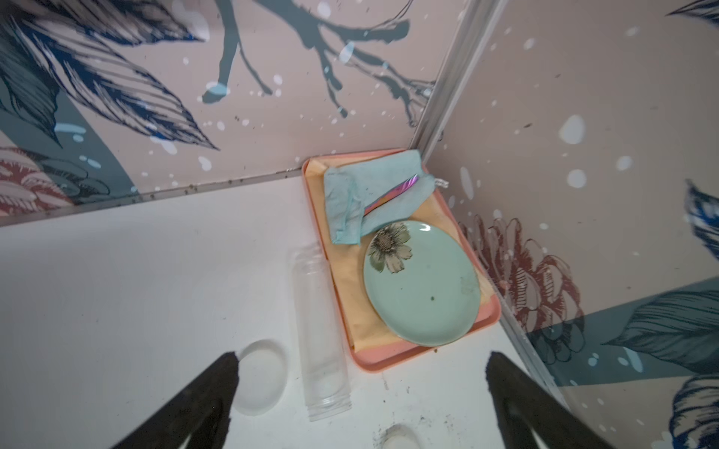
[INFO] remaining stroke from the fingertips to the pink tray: 0.172m
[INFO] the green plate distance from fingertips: 0.339m
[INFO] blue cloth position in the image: <370, 194>
